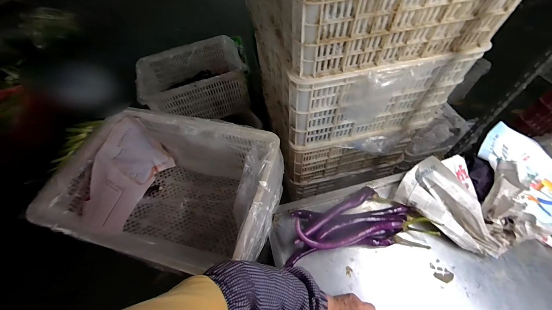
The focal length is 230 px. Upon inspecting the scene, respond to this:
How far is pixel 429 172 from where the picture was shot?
65.0cm

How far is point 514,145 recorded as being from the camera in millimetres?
726

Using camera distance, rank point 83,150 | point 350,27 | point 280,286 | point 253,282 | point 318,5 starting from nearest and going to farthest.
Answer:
point 253,282 → point 280,286 → point 318,5 → point 350,27 → point 83,150

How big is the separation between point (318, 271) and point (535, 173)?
0.720 m

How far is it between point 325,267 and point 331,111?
0.470m

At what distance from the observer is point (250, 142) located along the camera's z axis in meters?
0.766

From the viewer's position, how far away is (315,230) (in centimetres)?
60.7

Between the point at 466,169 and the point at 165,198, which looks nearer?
the point at 466,169

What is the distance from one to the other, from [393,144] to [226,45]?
1.280 metres

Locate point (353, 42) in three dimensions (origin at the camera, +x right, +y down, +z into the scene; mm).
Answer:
(192, -279, 577)

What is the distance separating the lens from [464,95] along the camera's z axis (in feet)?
7.123

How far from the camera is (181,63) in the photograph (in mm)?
1683

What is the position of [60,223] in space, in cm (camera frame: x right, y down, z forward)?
(-59.3, 19.0, 64.4)

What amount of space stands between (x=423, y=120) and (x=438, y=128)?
1.467ft

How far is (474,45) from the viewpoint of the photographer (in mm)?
680

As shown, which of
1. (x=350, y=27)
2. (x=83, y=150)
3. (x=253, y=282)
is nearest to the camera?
(x=253, y=282)

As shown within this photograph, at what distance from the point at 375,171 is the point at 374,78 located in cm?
72.2

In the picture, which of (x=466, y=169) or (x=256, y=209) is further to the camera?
(x=466, y=169)

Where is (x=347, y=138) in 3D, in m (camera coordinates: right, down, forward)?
(0.282, -0.064, 0.915)

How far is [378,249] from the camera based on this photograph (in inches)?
24.68

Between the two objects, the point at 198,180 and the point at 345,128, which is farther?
the point at 198,180

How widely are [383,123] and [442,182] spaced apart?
0.349 metres

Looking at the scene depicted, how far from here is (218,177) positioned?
3.373ft
